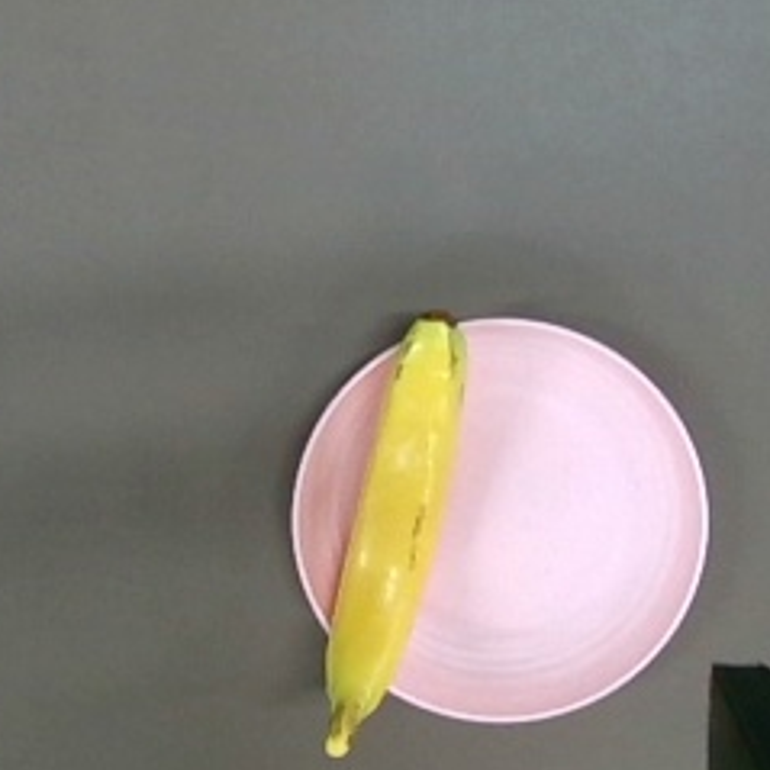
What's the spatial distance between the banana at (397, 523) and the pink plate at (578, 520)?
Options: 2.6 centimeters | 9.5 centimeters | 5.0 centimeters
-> 9.5 centimeters
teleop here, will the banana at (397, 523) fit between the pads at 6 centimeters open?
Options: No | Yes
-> Yes
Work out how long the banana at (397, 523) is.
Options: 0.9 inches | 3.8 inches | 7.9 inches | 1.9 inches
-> 7.9 inches
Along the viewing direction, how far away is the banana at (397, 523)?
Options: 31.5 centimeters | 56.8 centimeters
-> 56.8 centimeters
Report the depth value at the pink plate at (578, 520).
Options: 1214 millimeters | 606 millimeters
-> 606 millimeters
